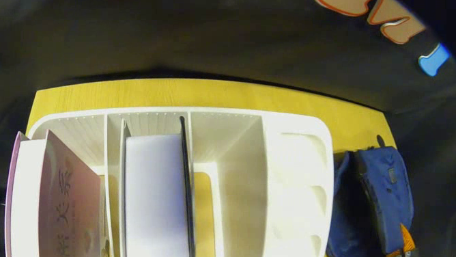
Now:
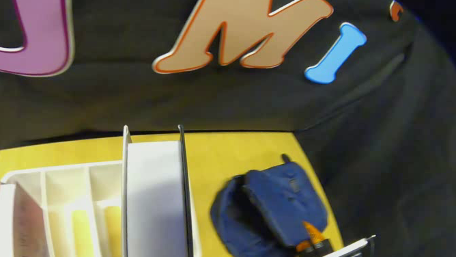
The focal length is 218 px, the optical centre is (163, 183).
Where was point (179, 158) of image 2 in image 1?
moved
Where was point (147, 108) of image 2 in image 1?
[254, 47]
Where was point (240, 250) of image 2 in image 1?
[336, 243]
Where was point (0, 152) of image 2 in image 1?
[38, 93]
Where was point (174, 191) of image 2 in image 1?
moved
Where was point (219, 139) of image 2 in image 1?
[320, 103]
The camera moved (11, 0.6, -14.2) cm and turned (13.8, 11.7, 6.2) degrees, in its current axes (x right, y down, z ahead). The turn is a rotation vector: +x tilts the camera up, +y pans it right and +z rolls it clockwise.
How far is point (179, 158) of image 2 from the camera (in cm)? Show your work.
Match in image 1: it moved, so can't triangulate
Estimated depth ≈ 12.5 cm
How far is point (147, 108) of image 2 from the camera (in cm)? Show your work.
Match in image 1: (254, 47)
Lens distortion: too large to triangulate
Estimated depth ≈ 48.5 cm
